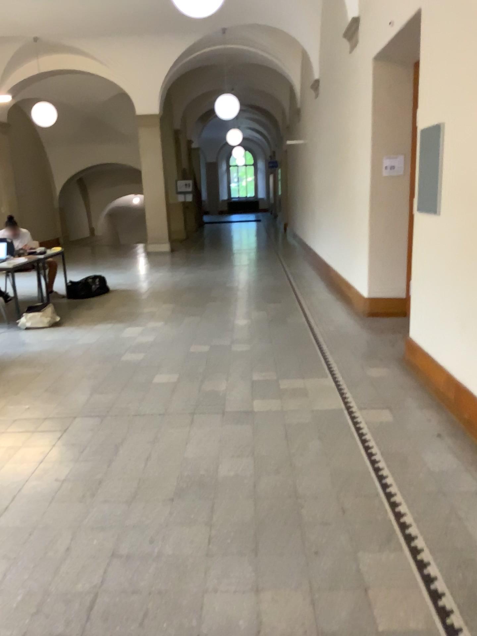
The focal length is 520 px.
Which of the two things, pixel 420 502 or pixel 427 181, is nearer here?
pixel 420 502

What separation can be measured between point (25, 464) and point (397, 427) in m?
2.20

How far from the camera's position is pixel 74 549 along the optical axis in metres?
2.20

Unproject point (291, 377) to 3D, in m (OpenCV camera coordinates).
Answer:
(0.42, 0.53, 4.11)

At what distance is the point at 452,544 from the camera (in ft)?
7.01

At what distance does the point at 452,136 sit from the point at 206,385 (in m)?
2.43

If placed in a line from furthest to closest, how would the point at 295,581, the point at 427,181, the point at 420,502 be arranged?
the point at 427,181 > the point at 420,502 > the point at 295,581

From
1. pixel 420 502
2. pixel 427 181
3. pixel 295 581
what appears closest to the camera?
pixel 295 581

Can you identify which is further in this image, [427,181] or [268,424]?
[427,181]

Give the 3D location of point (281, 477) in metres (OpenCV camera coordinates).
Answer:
(0.22, 0.86, 2.70)

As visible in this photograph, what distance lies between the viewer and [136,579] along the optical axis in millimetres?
2025

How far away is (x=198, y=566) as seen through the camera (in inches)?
82.0

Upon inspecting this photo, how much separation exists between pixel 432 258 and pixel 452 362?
77 cm

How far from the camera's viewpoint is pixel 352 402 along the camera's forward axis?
3.62 m

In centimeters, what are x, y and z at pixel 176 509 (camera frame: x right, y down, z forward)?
(-29, 94, 245)

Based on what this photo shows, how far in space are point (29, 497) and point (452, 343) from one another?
267 cm

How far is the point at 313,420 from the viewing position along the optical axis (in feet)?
11.0

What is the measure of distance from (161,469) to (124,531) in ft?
1.73

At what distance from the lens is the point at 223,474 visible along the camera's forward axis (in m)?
2.75

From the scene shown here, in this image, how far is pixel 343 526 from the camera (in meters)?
2.29

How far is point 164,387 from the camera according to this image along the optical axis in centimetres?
400

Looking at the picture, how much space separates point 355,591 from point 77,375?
3040mm
